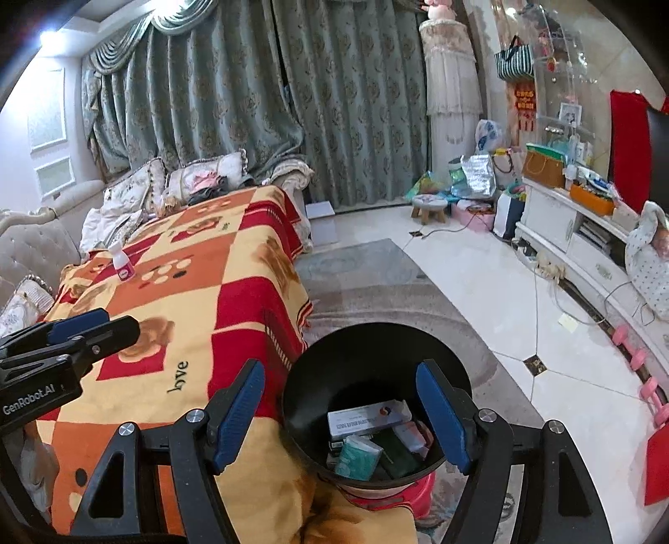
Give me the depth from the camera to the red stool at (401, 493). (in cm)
It's roughly 31.8 cm from the lens.
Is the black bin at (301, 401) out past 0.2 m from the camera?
Yes.
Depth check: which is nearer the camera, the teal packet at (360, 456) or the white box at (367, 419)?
The teal packet is in front.
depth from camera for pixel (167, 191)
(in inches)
Close to 58.0 in.
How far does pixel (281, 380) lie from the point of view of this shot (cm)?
Roughly 30.1 cm from the viewpoint.
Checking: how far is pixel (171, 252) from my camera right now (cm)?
Roughly 59.9 cm from the viewpoint.
